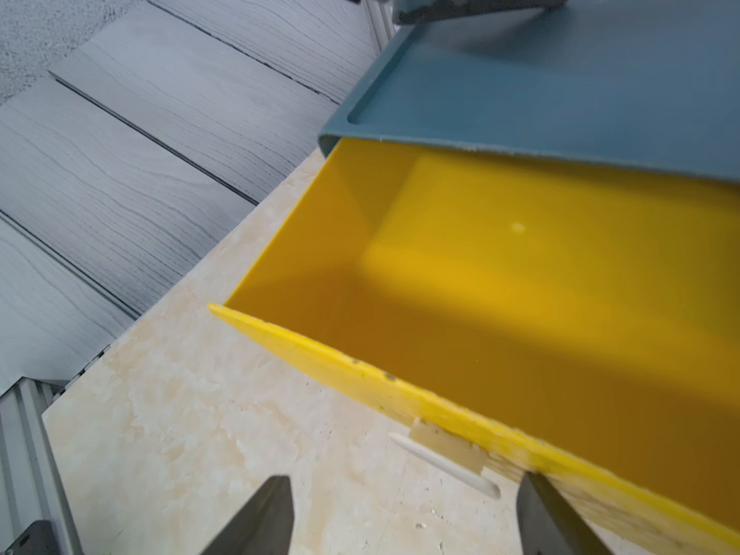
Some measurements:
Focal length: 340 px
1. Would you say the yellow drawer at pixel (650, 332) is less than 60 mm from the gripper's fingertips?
nope
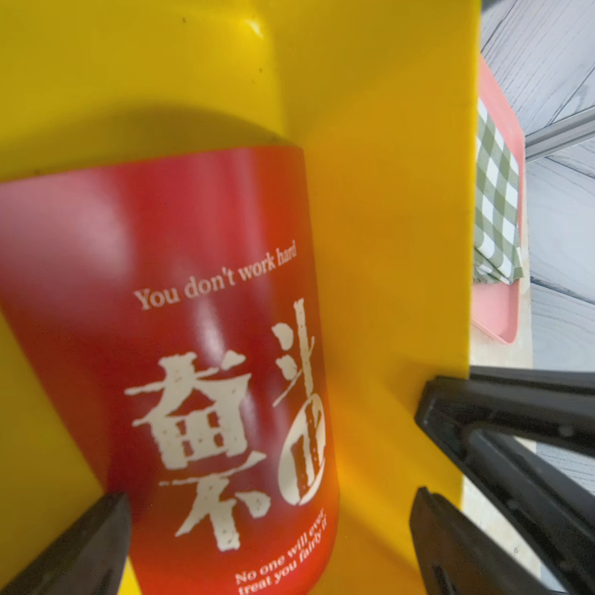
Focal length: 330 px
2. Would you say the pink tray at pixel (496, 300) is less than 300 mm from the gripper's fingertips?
nope
